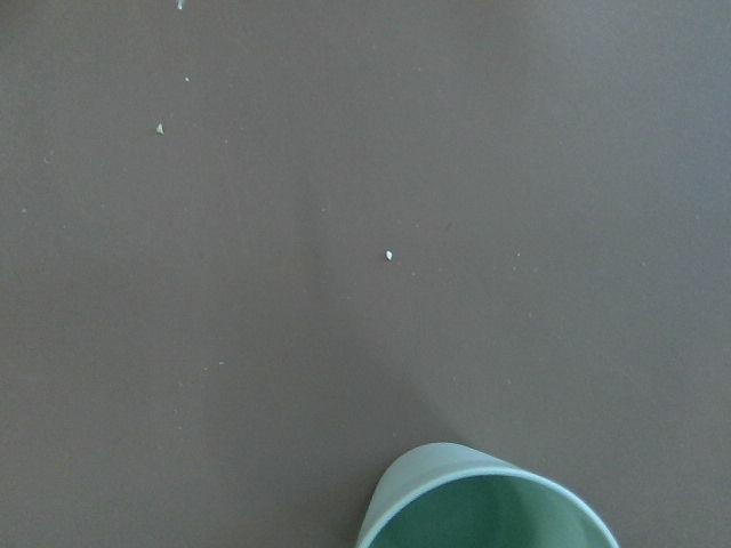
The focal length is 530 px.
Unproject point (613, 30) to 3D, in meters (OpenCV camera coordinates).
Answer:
(0.111, -0.111, 0.237)

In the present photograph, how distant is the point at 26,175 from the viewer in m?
0.228

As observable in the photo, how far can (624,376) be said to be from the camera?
222 mm

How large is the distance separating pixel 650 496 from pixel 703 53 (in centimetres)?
19.4

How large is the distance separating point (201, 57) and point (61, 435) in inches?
6.74

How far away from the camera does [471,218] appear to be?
22.8 centimetres

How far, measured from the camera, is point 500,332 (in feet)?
0.732

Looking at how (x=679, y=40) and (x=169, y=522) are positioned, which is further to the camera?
(x=679, y=40)

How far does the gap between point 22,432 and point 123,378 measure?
47 millimetres

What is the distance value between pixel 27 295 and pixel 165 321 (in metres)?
0.059

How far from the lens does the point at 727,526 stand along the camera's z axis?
0.709ft

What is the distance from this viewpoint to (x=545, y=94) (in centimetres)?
23.4

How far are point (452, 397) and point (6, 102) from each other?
232 mm

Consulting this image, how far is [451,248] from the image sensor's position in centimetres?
22.7

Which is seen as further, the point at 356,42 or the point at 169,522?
the point at 356,42

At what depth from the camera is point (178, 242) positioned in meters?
0.226

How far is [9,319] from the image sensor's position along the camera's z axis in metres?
0.222

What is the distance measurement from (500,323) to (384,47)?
0.431 ft

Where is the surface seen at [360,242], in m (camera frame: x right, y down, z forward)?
(-0.002, -0.015, 0.227)

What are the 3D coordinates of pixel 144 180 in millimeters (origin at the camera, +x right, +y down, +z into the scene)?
(-95, -41, 228)
